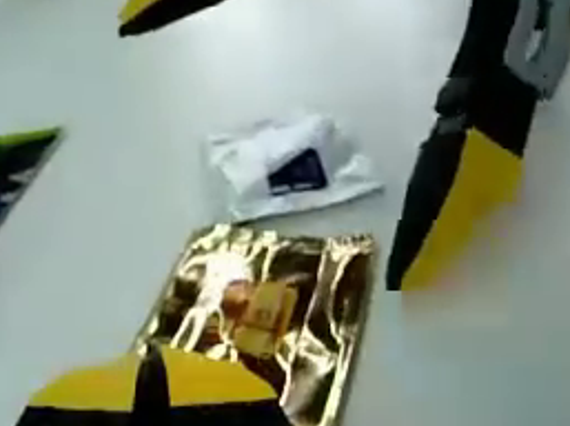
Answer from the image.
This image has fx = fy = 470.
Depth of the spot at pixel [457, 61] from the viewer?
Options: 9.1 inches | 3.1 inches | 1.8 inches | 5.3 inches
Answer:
5.3 inches
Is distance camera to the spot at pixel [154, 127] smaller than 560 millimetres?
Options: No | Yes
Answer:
Yes
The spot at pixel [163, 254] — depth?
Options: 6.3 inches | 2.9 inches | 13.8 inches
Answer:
6.3 inches
